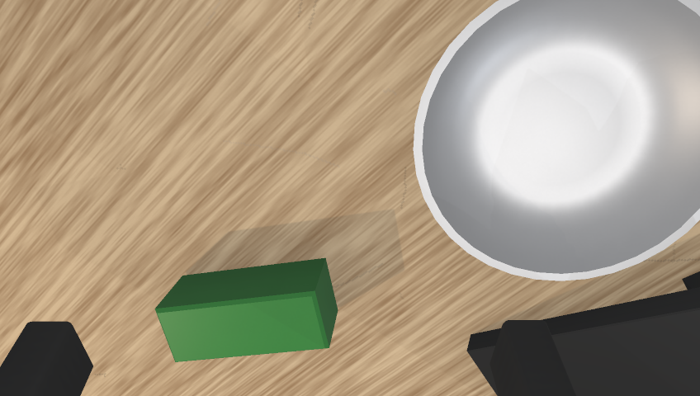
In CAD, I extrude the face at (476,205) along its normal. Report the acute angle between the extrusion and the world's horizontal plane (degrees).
52 degrees
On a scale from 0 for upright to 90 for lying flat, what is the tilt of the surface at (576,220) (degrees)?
58 degrees
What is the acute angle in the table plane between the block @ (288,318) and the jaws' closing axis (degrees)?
12 degrees
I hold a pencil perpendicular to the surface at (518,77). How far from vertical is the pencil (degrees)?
0 degrees
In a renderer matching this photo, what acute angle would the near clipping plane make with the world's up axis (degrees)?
68 degrees
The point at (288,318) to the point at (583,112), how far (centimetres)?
13 centimeters
